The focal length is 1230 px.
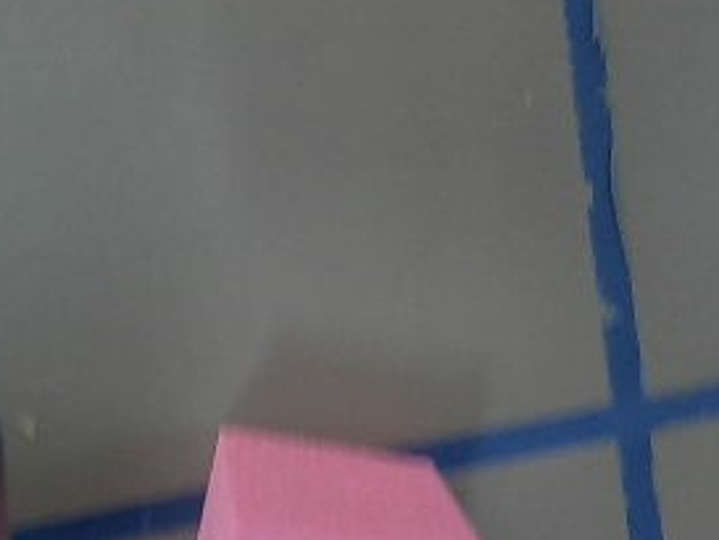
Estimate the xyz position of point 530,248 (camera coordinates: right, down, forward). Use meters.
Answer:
(0.046, -0.006, 0.337)

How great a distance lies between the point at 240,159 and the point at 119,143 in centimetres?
3.2

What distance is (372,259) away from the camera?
0.330m

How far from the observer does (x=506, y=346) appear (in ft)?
1.118

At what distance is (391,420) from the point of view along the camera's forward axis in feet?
1.111

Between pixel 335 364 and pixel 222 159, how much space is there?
2.48 inches

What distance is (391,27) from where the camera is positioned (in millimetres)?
321

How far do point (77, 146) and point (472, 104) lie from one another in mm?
105

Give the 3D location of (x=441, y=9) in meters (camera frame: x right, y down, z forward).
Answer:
(0.022, -0.069, 0.322)

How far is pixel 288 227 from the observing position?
325mm

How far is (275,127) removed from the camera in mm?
320

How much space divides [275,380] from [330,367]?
0.015 m

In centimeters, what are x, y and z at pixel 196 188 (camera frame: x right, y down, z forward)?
(-4.3, -2.1, 31.9)

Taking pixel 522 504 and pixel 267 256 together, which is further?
pixel 522 504

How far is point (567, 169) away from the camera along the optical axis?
335 mm

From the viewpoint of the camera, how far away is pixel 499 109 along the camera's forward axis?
32.9cm

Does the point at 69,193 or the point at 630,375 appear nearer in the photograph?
the point at 69,193

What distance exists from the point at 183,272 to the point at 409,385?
0.225 feet

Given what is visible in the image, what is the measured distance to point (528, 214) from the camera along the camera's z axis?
336 mm

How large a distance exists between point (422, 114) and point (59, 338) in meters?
0.112
